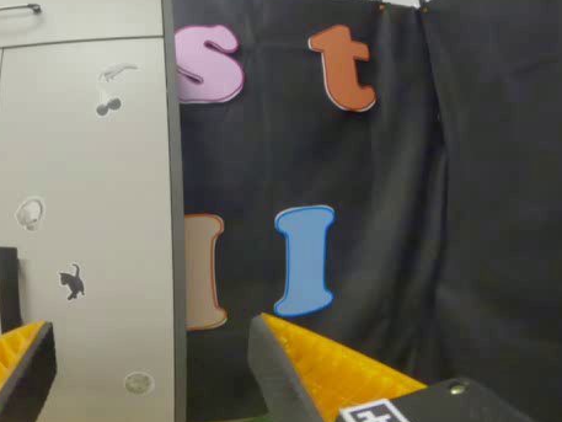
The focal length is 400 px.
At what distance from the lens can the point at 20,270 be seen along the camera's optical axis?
1.459 feet

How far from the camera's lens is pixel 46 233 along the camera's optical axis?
1.504ft

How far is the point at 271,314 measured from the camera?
950 mm

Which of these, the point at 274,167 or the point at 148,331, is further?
the point at 274,167

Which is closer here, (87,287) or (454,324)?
(87,287)

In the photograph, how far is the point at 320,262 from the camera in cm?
98.8

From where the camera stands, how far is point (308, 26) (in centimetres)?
101.5

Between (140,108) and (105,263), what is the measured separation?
0.818 feet

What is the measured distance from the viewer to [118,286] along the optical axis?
488mm

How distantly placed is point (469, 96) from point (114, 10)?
0.956 meters

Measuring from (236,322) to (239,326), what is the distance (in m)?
0.013

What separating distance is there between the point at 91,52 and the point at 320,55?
69.0 centimetres

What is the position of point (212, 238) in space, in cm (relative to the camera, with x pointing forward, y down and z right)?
(88.5, 7.0, -15.4)

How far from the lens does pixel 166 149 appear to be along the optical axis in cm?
51.2

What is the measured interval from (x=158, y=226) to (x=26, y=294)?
0.709 ft

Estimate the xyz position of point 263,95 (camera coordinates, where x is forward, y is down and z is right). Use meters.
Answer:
(0.938, -0.319, -0.033)

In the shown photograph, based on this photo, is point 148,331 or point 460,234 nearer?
point 148,331

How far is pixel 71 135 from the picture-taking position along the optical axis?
47.2 centimetres

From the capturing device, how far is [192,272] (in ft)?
2.852

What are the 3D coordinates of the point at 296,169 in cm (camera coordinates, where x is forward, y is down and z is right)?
(96.1, -11.3, 4.1)

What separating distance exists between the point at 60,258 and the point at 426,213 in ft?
3.064
